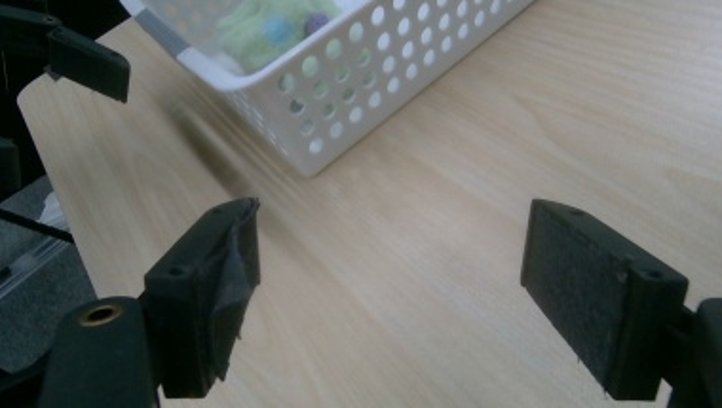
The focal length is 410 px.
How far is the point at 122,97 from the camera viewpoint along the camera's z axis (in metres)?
0.215

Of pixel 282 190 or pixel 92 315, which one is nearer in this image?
pixel 92 315

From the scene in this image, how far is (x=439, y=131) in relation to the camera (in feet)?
0.794

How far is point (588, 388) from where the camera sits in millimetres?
155

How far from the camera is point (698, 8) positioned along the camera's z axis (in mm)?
241

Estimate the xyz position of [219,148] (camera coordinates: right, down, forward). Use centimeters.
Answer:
(-10.0, -3.9, 28.7)

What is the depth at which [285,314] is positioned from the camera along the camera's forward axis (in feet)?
0.672

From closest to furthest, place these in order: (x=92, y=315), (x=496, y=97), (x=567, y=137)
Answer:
(x=92, y=315)
(x=567, y=137)
(x=496, y=97)

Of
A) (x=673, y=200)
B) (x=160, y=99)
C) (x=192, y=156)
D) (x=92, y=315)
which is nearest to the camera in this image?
(x=92, y=315)

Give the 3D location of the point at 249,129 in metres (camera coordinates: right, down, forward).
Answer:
(-0.079, -0.053, 0.290)

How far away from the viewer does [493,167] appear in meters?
0.219

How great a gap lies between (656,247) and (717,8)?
0.540 feet

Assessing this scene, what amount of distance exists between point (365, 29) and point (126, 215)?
0.201 meters

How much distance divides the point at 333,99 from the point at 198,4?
0.654 feet

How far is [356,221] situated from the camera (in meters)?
0.224

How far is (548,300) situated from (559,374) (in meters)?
0.088

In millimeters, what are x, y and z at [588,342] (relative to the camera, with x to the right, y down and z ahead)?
(43, 26, 79)

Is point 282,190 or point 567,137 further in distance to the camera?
point 282,190

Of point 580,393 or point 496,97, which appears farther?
point 496,97

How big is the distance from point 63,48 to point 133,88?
0.180 meters

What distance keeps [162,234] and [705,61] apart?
1.065ft

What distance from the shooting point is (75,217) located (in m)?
0.287

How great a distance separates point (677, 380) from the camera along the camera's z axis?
0.067 m
